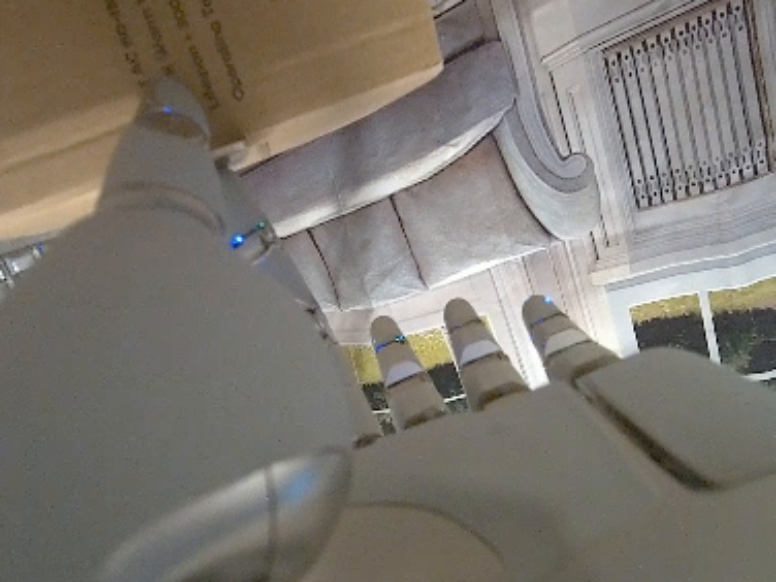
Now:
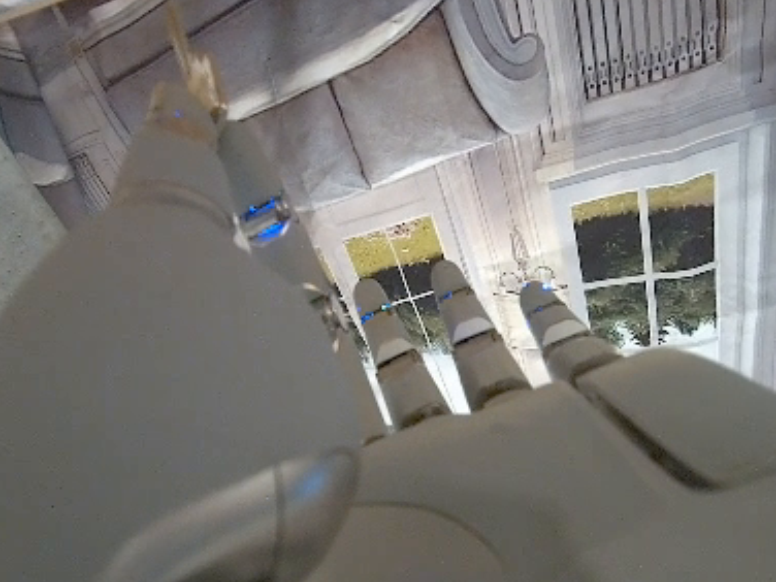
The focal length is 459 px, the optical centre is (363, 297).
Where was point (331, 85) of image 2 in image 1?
[392, 199]
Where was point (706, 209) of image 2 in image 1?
[775, 312]
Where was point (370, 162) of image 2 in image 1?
[427, 265]
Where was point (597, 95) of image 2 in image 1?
[649, 205]
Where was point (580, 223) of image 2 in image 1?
[640, 324]
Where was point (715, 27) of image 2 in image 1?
[763, 144]
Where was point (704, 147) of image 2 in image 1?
[765, 252]
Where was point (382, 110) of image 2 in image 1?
[439, 220]
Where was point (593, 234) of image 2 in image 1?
[654, 334]
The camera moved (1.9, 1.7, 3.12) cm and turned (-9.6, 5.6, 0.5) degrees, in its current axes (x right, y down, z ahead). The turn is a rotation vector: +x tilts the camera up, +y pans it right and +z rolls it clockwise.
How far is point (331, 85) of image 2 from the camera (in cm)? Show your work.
Match in image 1: (392, 199)
Lens distortion: small, but non-square pixels can throw off triangulation
Depth by eye ~ 62.1 cm
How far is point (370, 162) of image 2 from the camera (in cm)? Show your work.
Match in image 1: (427, 265)
Lens distortion: small, but non-square pixels can throw off triangulation
Depth by eye ~ 66.4 cm
